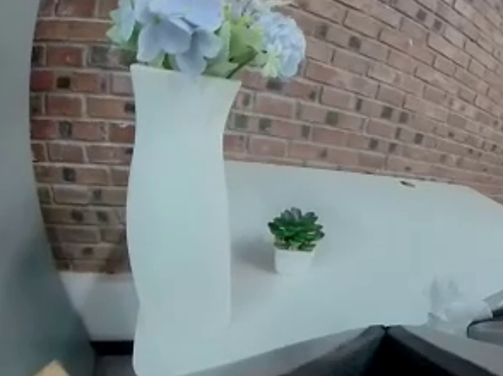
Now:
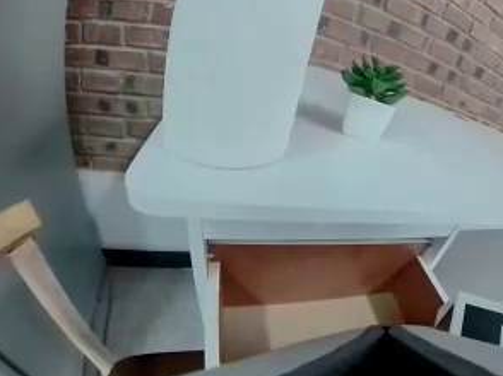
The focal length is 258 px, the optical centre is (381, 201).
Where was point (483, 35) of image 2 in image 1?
[417, 104]
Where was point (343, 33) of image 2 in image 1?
[284, 130]
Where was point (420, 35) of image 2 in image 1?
[356, 118]
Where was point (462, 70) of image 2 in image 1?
[402, 140]
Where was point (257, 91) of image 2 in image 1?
[200, 301]
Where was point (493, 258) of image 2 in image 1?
hidden
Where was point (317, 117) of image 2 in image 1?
[255, 258]
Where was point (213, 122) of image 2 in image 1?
[178, 323]
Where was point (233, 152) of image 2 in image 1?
[195, 336]
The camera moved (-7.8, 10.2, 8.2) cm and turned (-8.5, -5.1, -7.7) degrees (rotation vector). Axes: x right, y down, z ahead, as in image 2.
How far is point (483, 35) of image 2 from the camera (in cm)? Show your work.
Same point in image 1: (417, 104)
Lens distortion: too large to triangulate
Depth by eye: about 76.1 cm
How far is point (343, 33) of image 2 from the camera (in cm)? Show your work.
Same point in image 1: (284, 130)
Lens distortion: too large to triangulate
Depth by eye: about 61.1 cm
